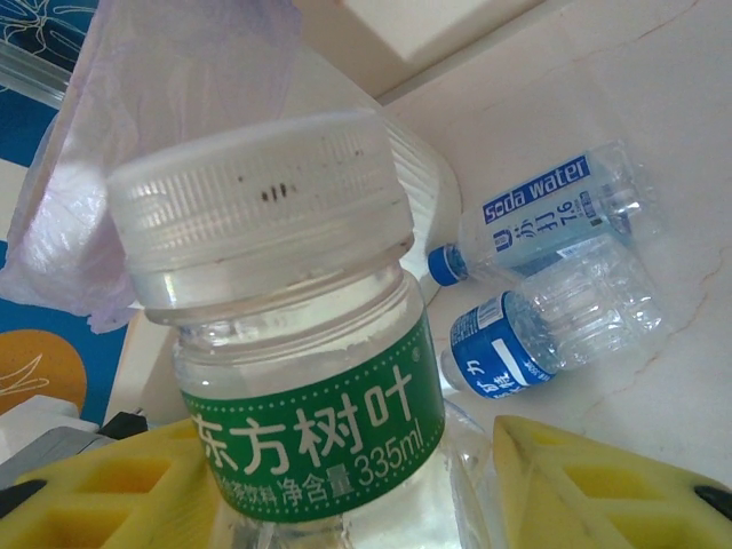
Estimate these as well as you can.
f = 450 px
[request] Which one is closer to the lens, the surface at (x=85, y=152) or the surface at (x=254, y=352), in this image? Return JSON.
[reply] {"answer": "surface at (x=254, y=352)"}
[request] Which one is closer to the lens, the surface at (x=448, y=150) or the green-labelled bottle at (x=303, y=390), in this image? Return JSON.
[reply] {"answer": "green-labelled bottle at (x=303, y=390)"}
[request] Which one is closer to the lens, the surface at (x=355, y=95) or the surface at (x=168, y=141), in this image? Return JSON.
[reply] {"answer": "surface at (x=168, y=141)"}
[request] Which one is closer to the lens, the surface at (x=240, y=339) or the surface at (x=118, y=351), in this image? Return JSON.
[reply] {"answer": "surface at (x=240, y=339)"}
